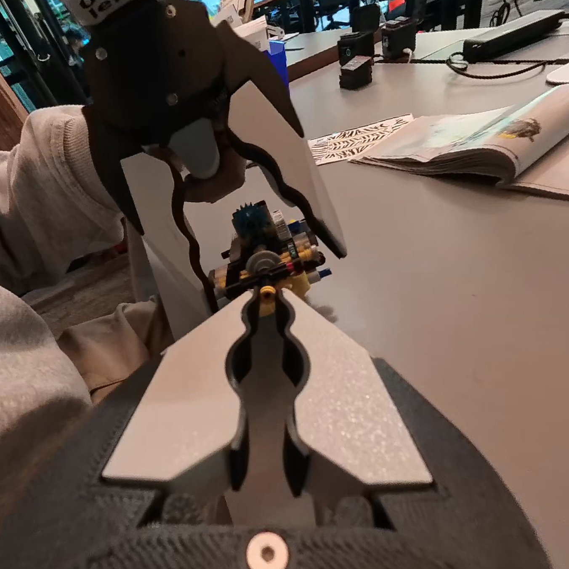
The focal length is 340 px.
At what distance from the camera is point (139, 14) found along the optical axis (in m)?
0.18

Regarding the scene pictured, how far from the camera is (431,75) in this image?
0.61 meters

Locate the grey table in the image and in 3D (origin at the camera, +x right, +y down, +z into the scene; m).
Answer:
[477,310], at (0.122, 0.018, 0.219)

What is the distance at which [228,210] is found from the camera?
0.43m

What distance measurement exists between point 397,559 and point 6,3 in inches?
37.64

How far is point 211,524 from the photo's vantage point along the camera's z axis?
166 mm

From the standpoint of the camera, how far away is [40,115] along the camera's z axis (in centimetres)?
28.0

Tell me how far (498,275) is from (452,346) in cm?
7.1

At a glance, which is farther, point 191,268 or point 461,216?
point 461,216

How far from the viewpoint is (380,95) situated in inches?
23.98

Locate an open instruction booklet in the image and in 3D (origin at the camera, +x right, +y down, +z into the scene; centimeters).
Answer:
(512, 149), at (18.6, -10.8, 30.1)

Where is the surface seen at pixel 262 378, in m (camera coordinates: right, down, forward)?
(-0.015, 0.064, 0.220)

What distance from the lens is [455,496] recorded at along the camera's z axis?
0.06 m

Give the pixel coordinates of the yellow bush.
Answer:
(267, 292)

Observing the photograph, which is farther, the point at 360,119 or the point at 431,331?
the point at 360,119

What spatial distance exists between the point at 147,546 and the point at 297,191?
16.4cm

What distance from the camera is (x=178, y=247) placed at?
184mm

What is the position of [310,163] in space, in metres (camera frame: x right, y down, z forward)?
(0.013, -0.062, 0.185)

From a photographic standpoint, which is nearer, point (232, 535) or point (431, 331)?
point (232, 535)

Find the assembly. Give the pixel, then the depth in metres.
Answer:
[265,262], 0.176 metres

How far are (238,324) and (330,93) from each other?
2.341ft
